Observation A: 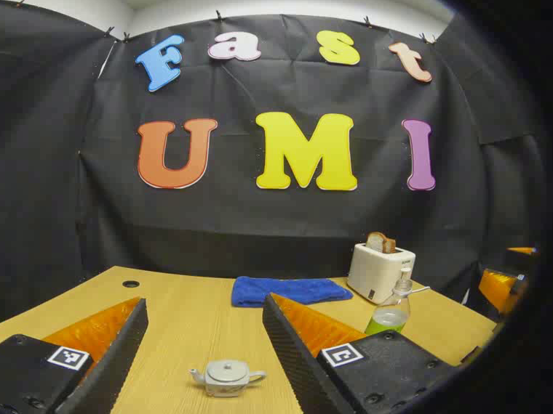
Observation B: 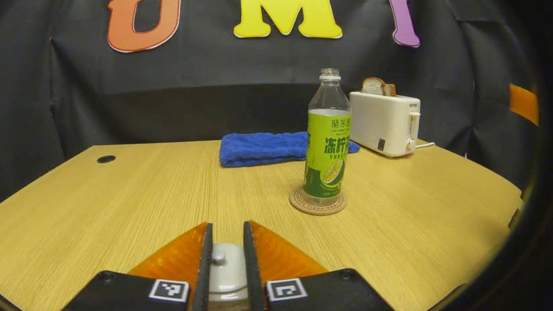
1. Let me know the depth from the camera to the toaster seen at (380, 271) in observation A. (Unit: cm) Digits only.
54.0
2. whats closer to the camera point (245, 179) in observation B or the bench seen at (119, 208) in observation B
bench seen at (119, 208) in observation B
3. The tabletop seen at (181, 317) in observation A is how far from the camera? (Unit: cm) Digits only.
42.6
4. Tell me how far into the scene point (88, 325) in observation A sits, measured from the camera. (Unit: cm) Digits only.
6.9
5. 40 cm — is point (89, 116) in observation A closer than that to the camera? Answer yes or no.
No.
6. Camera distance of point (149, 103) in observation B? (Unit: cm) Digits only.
52.1
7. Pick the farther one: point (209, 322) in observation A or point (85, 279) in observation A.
point (85, 279) in observation A
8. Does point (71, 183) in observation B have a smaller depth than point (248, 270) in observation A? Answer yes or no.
Yes.
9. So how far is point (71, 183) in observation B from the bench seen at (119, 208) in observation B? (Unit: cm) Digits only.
17.7
